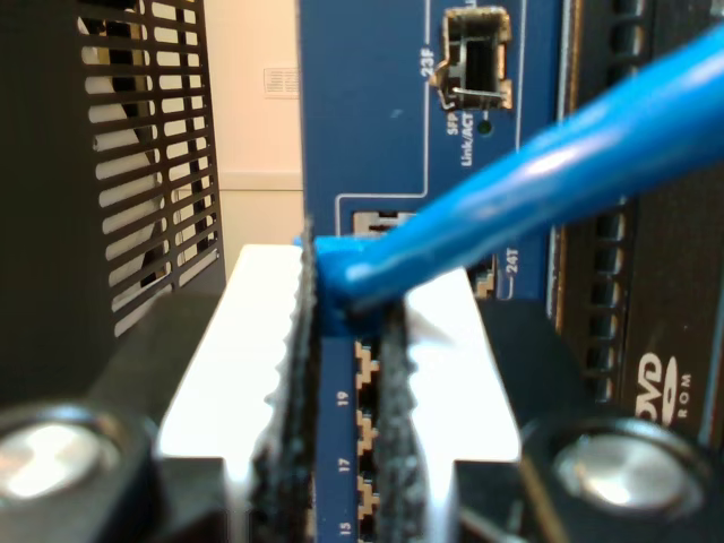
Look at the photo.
The blue network switch at (373, 113) lies at roughly 12 centimetres from the camera.
The distance between the lens and the spot at (318, 204) is 13 centimetres.
Straight-line distance, the blue network switch at (373, 113) to the spot at (318, 204): 2 centimetres.
The camera is separated from the spot at (105, 394) by 7 centimetres.
